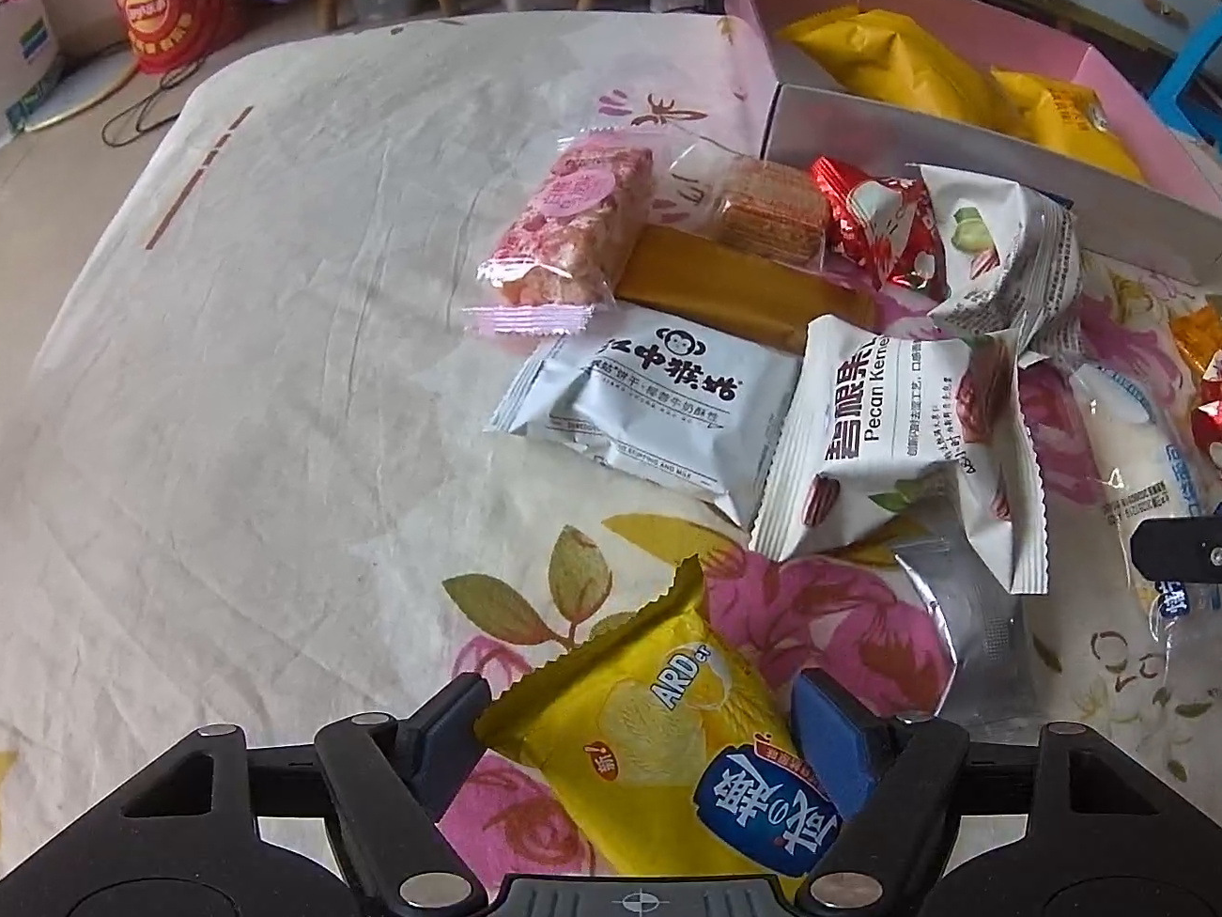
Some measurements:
1. Which half of the frame is the better place to drop a tool that must not touch the white pecan pack seen at x=898, y=430, left or right?
Left
2. If this photo were flipped upside down, would the pink bar seen at x=569, y=242 appear below the grey biscuit pack seen at x=663, y=402?
Yes
3. Suppose the pink bar seen at x=569, y=242 gets towed away from the white pecan pack seen at x=898, y=430. Which side of the pink bar seen at x=569, y=242 is at the front, right or left?
Left
